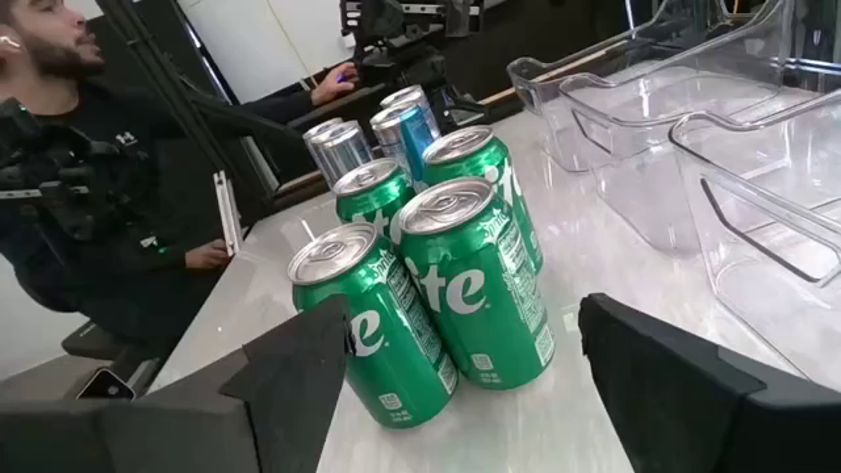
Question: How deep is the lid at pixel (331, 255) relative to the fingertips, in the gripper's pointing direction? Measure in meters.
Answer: approx. 0.113 m

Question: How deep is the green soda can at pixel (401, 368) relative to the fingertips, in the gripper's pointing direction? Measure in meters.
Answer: approx. 0.099 m

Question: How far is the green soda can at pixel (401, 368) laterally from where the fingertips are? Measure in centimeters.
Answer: 2.4 cm left

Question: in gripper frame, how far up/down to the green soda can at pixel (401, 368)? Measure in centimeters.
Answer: 9.4 cm down

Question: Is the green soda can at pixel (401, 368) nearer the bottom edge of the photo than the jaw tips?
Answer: yes

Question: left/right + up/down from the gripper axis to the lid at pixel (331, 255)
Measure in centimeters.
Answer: 6.1 cm left and 3.3 cm down

